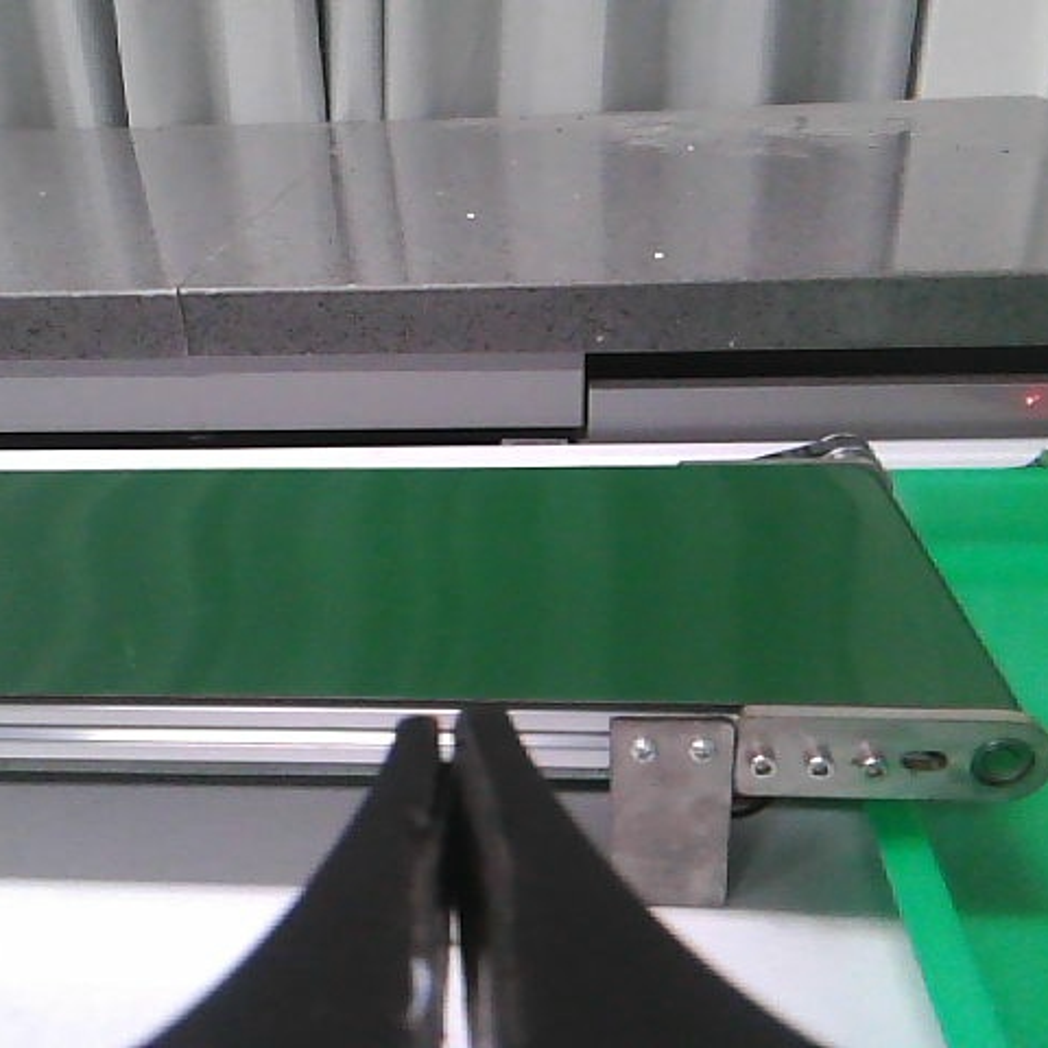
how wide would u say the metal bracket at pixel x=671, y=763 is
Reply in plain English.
It's about 1.3 inches across.
